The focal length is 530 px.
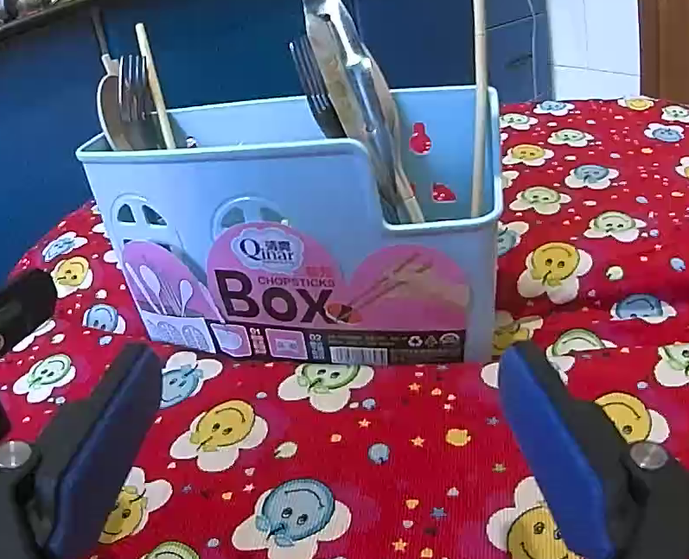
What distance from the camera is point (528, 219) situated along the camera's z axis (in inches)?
12.02

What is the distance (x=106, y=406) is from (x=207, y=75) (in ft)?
2.481

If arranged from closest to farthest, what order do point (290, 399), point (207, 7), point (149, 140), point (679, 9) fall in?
point (290, 399) < point (149, 140) < point (207, 7) < point (679, 9)

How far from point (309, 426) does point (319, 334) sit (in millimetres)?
44

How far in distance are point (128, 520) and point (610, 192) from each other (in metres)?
0.328

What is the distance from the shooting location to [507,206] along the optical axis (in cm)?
32.0

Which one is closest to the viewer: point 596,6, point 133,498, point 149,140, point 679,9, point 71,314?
point 133,498

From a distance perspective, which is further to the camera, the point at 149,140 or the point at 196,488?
the point at 149,140

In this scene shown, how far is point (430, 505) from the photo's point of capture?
0.563 feet

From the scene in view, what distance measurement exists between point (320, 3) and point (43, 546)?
22.2cm

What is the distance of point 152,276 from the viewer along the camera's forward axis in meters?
0.243

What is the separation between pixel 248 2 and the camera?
2.423 ft

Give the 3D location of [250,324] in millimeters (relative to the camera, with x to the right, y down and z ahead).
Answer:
(-44, 21, 244)

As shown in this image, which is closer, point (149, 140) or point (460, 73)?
point (149, 140)

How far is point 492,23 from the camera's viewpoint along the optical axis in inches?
45.73

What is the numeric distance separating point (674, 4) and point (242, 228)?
137.3 centimetres

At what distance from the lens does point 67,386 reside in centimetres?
25.3

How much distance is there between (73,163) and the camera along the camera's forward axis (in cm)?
65.8

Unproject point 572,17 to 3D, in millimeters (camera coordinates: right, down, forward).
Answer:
(669, -730, 1288)

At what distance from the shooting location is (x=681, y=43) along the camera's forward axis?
1068 millimetres

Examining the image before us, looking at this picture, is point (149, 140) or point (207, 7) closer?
point (149, 140)

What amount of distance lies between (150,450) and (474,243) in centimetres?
16.2

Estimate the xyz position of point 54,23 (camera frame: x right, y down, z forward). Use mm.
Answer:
(-384, -326, 563)
